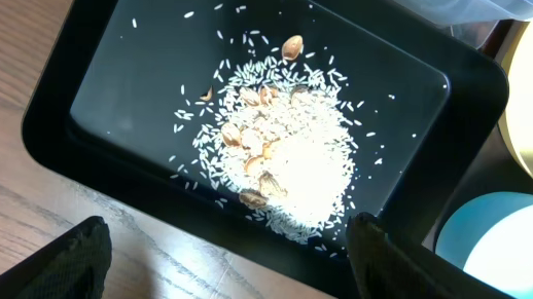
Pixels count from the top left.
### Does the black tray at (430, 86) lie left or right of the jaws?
right

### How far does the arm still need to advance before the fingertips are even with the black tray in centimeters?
16.4 cm

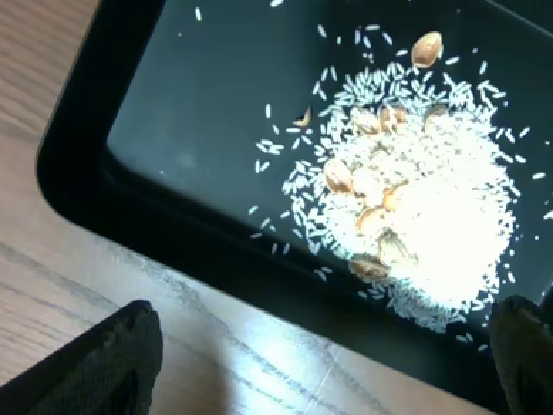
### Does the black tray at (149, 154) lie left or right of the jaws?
left

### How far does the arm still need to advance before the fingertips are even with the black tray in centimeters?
14.5 cm

